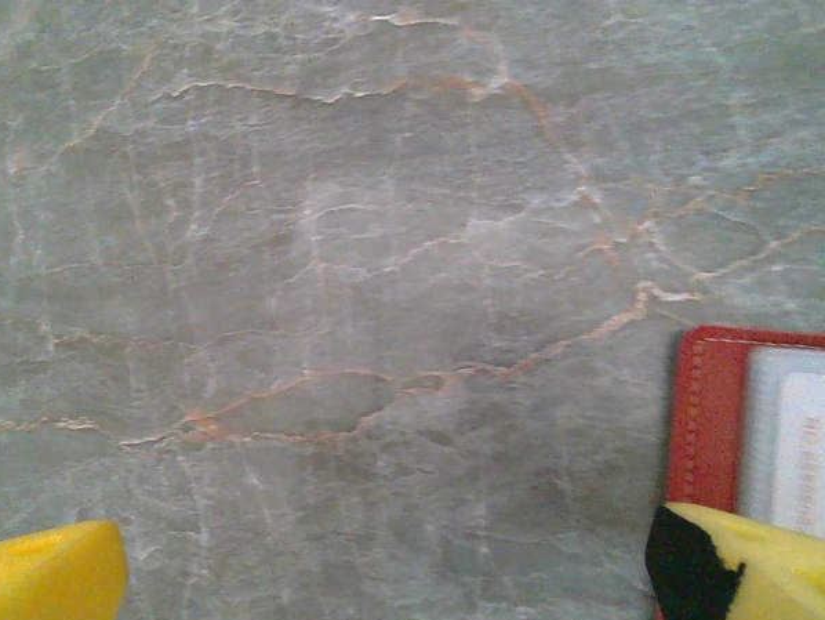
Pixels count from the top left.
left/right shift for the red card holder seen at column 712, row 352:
3.0 in to the right
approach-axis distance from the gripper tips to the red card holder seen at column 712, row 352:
1.7 in
